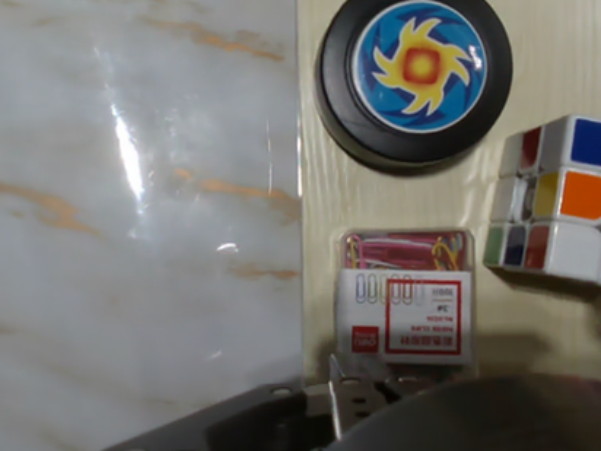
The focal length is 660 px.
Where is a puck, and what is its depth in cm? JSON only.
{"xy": [413, 70], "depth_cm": 24.7}
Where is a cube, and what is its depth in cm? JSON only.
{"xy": [572, 191], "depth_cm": 22.4}
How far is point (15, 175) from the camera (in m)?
0.405
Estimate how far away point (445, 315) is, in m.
0.249
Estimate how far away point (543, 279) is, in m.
0.276
